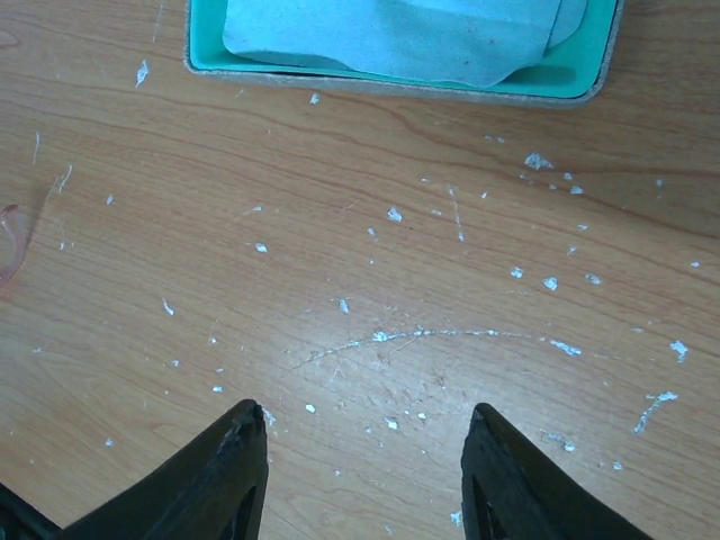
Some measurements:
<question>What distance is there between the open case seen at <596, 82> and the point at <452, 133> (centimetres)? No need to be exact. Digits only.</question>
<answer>5</answer>
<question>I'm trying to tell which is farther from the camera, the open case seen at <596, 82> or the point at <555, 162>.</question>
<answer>point at <555, 162></answer>
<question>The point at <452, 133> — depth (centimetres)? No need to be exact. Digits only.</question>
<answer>16</answer>
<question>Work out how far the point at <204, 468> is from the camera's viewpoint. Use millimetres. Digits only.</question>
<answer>64</answer>
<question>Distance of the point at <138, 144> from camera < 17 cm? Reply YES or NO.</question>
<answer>NO</answer>
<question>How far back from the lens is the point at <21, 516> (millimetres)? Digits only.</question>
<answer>331</answer>
